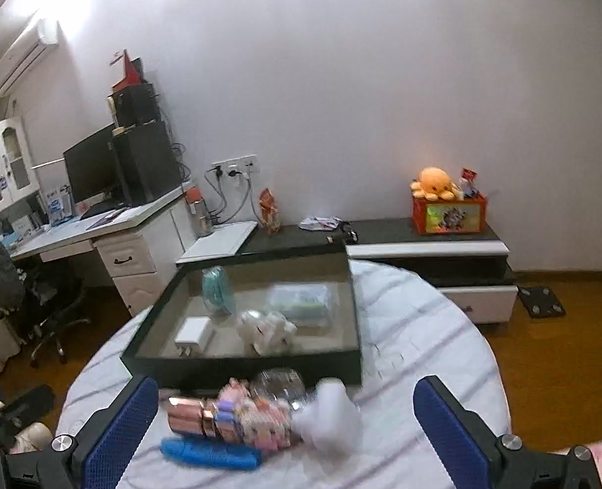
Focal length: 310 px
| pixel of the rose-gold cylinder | x=188, y=416 |
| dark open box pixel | x=240, y=371 |
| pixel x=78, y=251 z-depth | 4.0 feet |
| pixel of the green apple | not in frame |
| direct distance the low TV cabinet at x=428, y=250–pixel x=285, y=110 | 2.9 feet |
